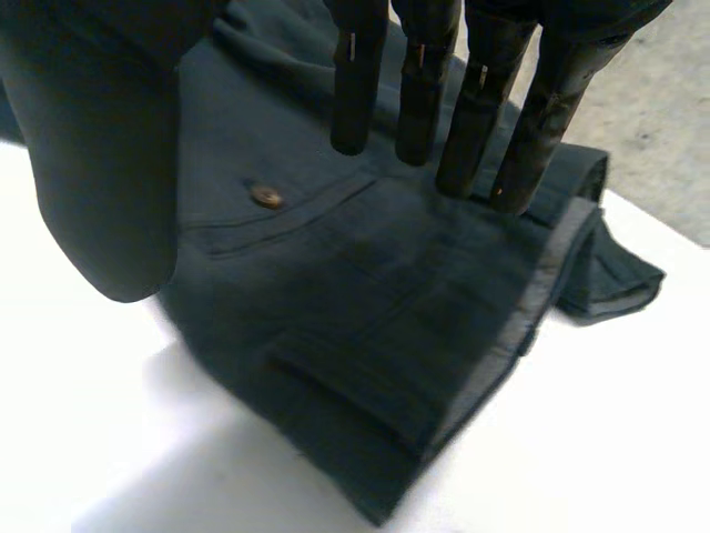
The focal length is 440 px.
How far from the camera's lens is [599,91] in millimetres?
587

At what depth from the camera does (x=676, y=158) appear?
1.811ft

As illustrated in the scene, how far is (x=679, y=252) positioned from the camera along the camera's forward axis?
512 millimetres

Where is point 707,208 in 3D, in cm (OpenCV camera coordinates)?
(44.8, -6.9, 54.5)

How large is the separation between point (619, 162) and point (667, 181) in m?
0.062

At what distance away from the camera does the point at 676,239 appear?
545mm

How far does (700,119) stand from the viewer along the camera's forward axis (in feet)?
1.734

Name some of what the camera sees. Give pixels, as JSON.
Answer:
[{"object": "small button", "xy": [264, 197]}]

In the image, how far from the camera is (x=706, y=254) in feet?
1.760

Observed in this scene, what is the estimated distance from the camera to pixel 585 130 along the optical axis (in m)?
0.610

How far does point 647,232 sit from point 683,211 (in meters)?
0.078

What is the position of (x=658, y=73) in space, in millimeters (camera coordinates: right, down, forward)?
(386, -237, 543)

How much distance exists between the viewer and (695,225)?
557 millimetres
